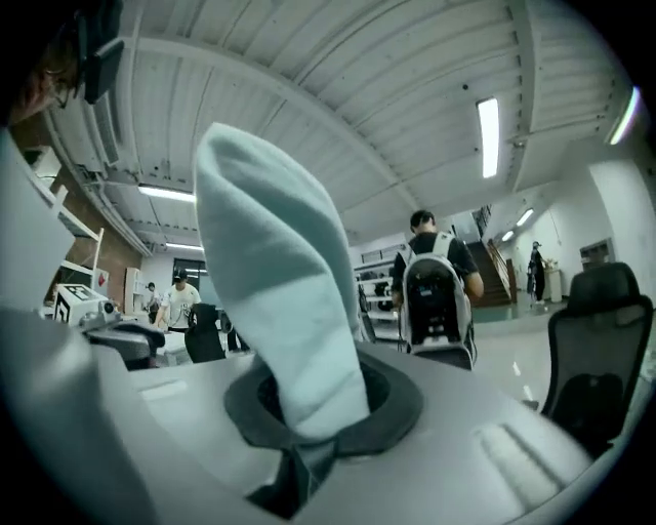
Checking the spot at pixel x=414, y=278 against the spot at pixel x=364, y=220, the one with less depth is the spot at pixel x=414, y=278.
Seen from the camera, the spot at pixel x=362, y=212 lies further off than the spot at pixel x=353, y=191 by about 0.74 m.
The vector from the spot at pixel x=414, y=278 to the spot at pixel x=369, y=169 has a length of 1.93 m.
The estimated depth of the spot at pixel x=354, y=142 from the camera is 1.35 m.
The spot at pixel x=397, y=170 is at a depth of 1.99 m.
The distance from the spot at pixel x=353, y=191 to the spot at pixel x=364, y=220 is 1.23 m.
